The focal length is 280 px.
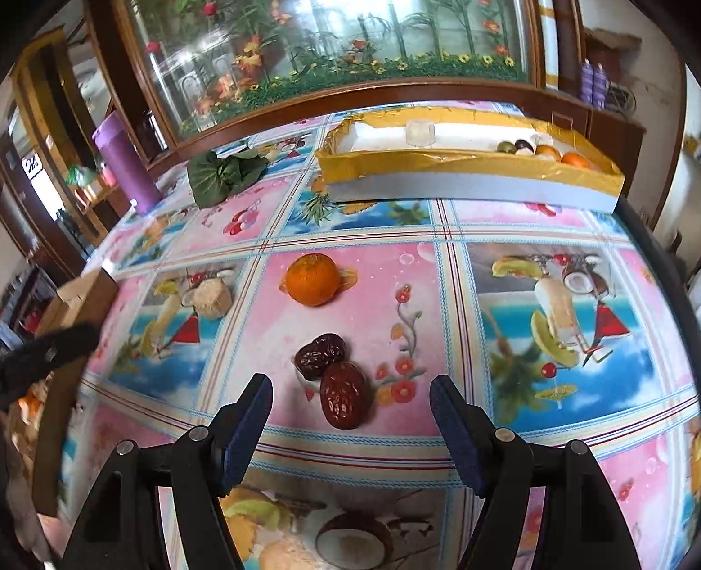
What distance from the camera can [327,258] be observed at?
0.163 m

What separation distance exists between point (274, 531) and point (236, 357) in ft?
0.342

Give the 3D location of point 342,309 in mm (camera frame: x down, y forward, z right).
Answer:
(15, 164, -5)

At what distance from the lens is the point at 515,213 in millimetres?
194

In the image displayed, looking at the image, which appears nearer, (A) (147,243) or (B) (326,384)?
(B) (326,384)

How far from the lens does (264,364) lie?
0.489 feet

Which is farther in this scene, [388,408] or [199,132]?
[199,132]

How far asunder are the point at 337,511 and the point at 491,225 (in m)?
0.208

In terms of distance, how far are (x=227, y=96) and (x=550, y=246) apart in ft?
4.600

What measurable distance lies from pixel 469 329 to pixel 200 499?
0.140 m

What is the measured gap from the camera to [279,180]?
31.3 centimetres

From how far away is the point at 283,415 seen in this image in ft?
0.415

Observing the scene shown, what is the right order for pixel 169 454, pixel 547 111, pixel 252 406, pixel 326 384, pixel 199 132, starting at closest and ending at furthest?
pixel 169 454 < pixel 252 406 < pixel 326 384 < pixel 547 111 < pixel 199 132

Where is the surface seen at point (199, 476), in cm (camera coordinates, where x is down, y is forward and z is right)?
(4.8, 5.0, -3.9)

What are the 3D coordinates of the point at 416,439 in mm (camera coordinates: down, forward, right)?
(68, 107, 30)

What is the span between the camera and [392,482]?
0.096m

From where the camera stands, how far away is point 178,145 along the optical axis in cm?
113.8

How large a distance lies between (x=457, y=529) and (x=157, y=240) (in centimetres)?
41.4

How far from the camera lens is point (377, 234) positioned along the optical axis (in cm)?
20.3

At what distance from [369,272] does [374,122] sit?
0.265 meters

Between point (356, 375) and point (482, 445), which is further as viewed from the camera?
point (356, 375)

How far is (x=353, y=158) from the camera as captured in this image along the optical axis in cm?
19.8

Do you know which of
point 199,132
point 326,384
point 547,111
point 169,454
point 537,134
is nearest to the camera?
point 169,454
